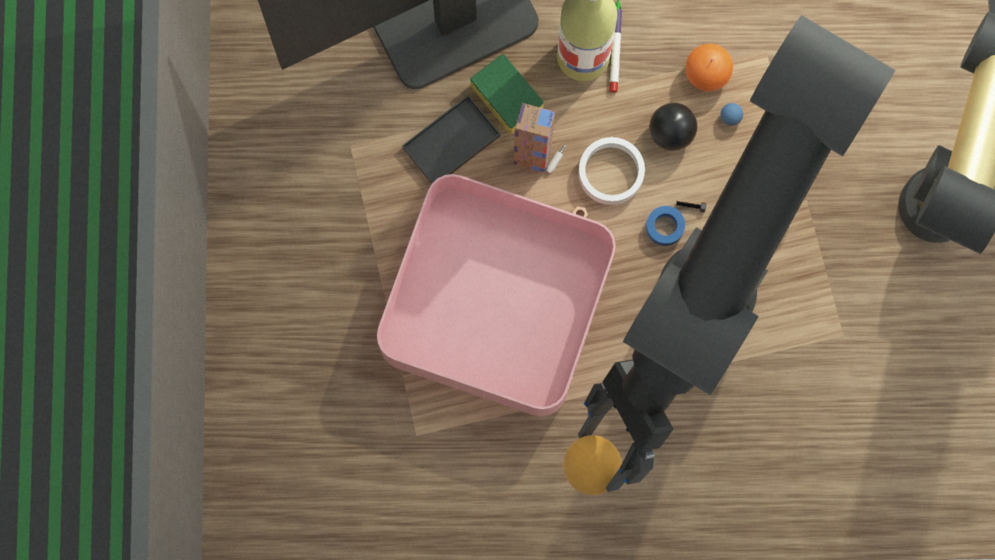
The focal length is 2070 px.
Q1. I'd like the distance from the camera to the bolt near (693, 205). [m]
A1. ~2.92 meters

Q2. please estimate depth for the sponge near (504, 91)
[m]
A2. ~2.93 meters

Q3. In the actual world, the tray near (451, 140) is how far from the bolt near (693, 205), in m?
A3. ~0.36 meters

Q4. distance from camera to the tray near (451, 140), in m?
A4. ~2.95 meters

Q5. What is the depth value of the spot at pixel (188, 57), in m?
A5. ~2.76 meters

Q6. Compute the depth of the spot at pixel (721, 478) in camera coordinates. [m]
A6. ~2.86 meters

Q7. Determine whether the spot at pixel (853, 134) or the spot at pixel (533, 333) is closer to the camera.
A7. The spot at pixel (853, 134)

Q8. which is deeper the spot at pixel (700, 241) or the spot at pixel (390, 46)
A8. The spot at pixel (390, 46)

